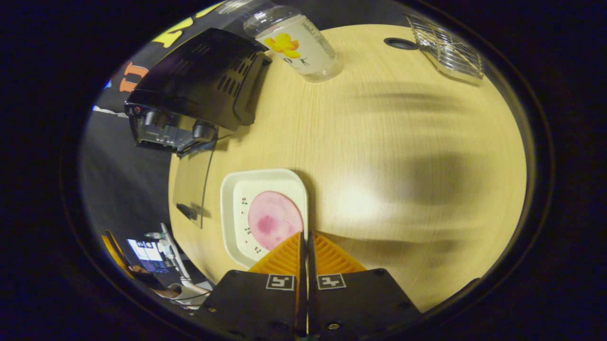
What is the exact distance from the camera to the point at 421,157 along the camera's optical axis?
0.104 m

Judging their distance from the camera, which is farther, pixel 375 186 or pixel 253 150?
pixel 253 150

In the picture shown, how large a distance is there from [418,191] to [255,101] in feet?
0.890

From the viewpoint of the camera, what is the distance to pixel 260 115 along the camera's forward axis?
0.217 meters

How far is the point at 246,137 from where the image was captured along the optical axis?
0.742 feet

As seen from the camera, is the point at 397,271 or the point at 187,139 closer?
the point at 397,271

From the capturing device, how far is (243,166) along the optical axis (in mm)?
219

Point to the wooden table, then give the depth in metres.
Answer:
[403,156], 0.114 metres

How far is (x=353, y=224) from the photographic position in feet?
0.420

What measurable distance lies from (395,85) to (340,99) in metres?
0.071

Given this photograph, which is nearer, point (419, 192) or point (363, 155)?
point (419, 192)

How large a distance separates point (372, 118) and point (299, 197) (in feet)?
0.388

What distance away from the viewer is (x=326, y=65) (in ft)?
0.443

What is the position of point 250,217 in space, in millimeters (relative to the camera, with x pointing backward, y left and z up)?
(-179, 69, -64)

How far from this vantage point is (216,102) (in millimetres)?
159

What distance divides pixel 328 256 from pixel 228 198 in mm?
168

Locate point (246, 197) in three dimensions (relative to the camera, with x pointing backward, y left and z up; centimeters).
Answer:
(-19.3, 7.8, -3.7)

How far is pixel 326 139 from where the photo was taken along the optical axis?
0.155 meters

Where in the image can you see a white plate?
(237, 190)

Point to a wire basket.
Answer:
[443,47]

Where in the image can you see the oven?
(199,89)

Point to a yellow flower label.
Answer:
[298, 43]
